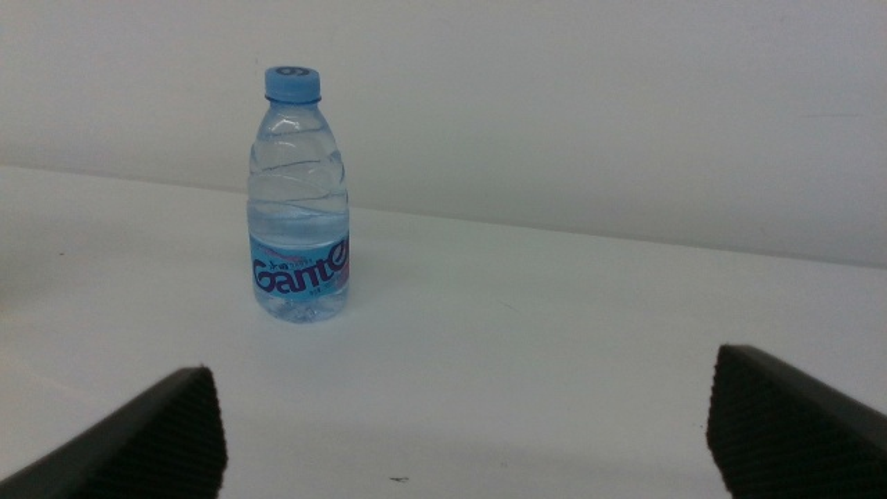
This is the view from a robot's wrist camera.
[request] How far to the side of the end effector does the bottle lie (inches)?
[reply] Just about 3.8 inches to the left.
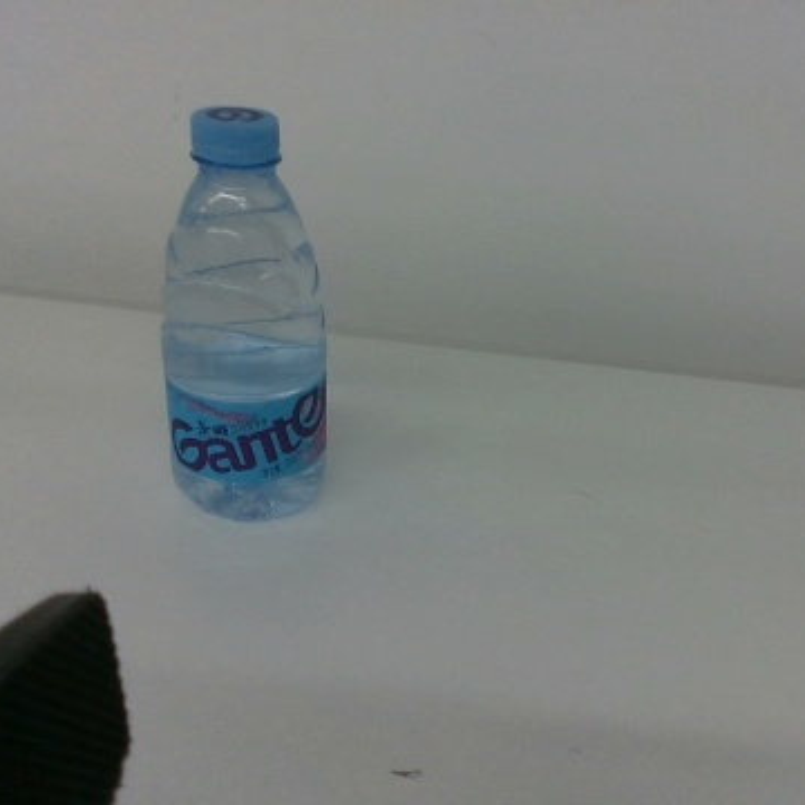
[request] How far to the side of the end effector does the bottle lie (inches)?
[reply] Just about 3.8 inches to the left.
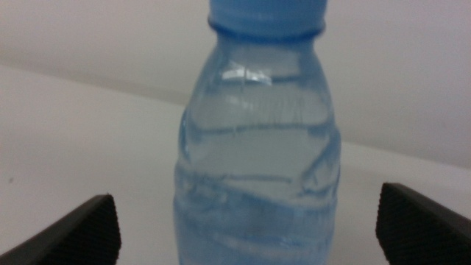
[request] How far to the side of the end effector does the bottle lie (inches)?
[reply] Just about 0.9 inches to the right.
